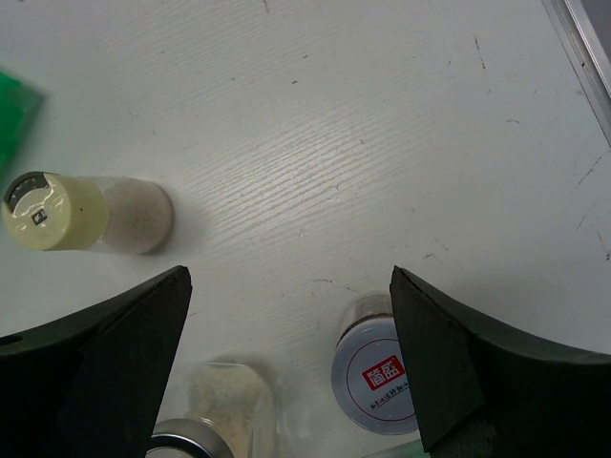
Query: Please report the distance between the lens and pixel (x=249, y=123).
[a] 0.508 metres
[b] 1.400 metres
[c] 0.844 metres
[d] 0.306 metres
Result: [d] 0.306 metres
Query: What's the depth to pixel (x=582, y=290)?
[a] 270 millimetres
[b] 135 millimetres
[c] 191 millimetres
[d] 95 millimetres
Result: [a] 270 millimetres
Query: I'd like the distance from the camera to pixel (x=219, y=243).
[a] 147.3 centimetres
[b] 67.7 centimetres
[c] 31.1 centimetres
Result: [c] 31.1 centimetres
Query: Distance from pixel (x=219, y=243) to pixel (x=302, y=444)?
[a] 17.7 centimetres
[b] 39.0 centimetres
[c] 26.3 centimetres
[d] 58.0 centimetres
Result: [a] 17.7 centimetres
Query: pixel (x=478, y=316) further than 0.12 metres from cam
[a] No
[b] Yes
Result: [a] No
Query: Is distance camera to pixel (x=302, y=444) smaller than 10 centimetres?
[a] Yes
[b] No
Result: [b] No
